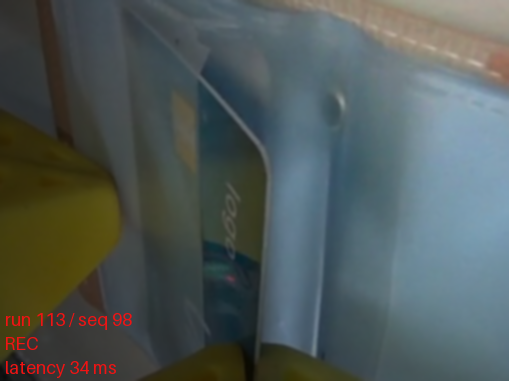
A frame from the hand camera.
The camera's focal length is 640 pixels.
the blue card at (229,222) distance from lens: 0.107 meters
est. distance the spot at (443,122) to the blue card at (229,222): 0.042 meters
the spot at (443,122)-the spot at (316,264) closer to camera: the spot at (443,122)
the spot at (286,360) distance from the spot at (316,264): 0.020 meters
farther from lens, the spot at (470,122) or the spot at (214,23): the spot at (214,23)
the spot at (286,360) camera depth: 0.085 meters
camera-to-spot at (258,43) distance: 0.092 meters
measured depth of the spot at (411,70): 0.078 meters
